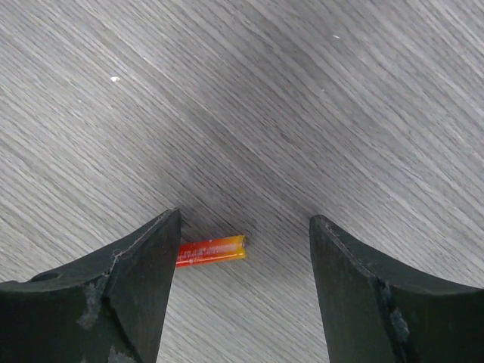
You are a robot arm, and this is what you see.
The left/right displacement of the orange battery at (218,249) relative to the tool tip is 1.1 centimeters to the left.
